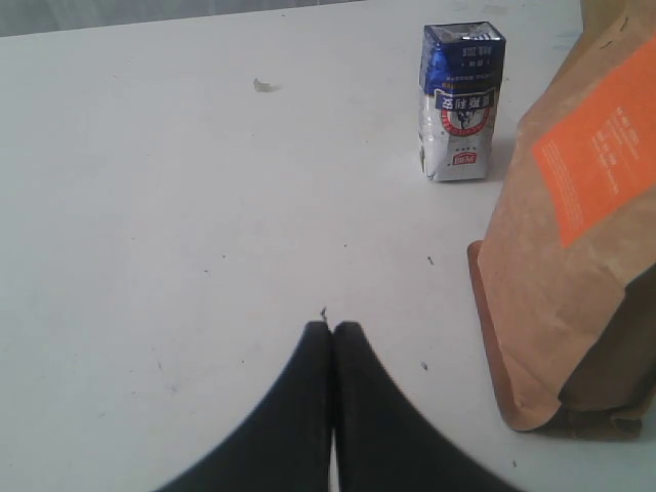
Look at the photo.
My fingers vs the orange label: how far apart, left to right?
3.9 inches right
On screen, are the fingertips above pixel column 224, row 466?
yes
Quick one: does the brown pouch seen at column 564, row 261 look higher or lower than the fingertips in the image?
higher
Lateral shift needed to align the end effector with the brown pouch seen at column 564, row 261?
3.5 inches right
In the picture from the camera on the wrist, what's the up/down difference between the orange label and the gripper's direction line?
1.1 inches up
